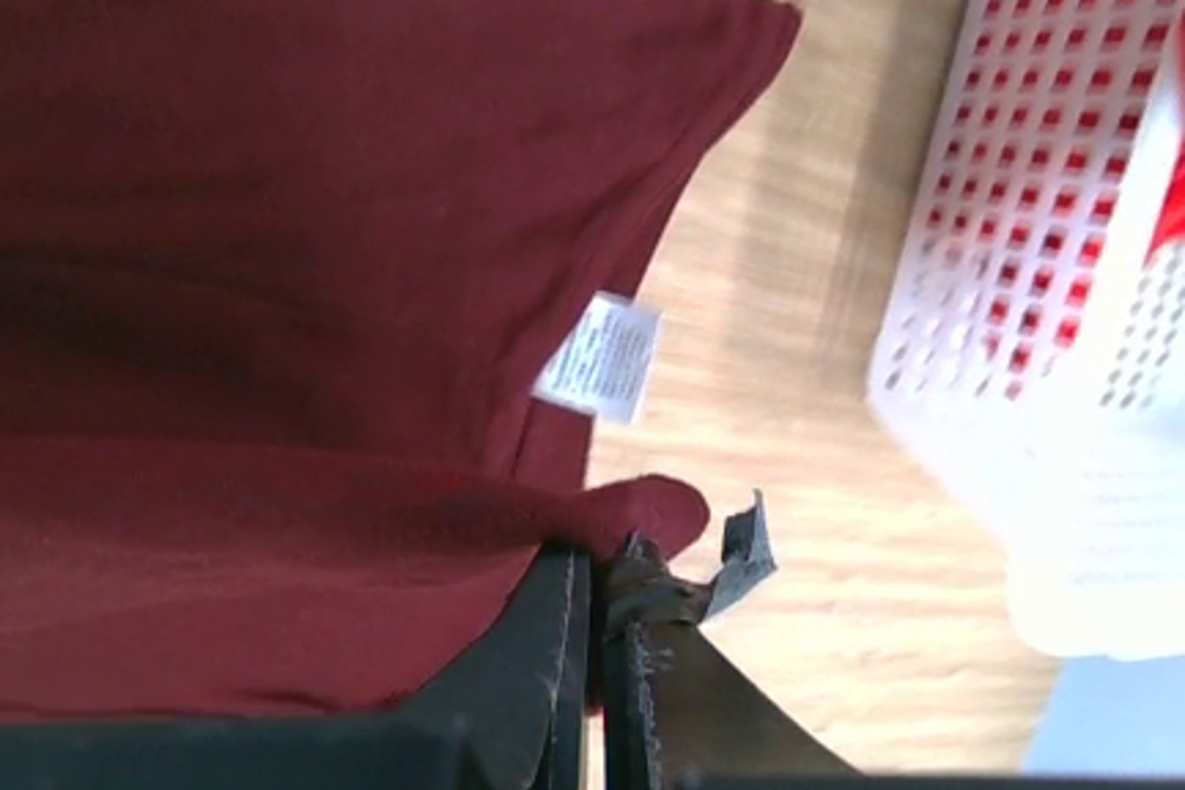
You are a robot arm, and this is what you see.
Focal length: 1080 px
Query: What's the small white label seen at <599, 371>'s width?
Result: Around 0.024 m across.
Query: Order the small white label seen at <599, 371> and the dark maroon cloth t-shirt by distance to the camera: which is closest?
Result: That would be the dark maroon cloth t-shirt.
